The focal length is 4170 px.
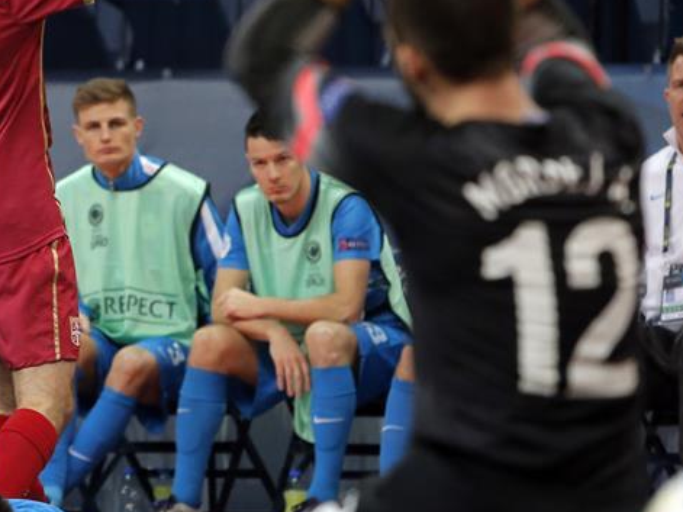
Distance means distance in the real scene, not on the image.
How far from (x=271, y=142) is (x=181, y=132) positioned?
297 centimetres

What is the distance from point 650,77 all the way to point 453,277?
12677 millimetres

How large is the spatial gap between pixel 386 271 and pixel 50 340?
5.64 metres

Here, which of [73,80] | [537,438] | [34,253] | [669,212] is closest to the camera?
[537,438]

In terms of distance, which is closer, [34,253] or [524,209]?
[524,209]

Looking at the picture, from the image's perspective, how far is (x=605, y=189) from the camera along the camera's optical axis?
605 centimetres

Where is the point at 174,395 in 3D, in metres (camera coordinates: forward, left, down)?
(17.36, 0.69, 0.58)

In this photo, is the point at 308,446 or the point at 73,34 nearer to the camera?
the point at 308,446

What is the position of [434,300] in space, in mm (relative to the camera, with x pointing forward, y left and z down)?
(6085, -135, 65)

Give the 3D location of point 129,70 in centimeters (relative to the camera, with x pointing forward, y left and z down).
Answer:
(2022, 103, -90)

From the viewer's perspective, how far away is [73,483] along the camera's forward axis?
55.1 feet

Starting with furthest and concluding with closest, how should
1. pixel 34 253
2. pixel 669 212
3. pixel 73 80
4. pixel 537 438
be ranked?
pixel 73 80
pixel 669 212
pixel 34 253
pixel 537 438

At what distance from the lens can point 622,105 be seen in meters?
6.37

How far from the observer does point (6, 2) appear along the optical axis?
11389mm

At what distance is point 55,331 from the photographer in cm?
1173

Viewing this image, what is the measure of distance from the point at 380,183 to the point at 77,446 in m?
10.8

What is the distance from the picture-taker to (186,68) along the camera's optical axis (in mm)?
20842

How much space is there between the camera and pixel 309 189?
17331mm

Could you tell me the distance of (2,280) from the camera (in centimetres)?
1171

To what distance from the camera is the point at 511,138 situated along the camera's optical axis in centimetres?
599

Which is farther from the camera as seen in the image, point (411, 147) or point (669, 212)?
point (669, 212)

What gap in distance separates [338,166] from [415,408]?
0.38m

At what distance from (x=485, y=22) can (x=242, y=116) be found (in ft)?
45.1
